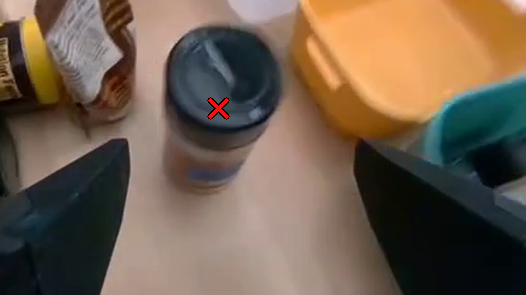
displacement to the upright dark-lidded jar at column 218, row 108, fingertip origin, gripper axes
left: 0.6cm / up: 0.0cm / forward: 3.4cm
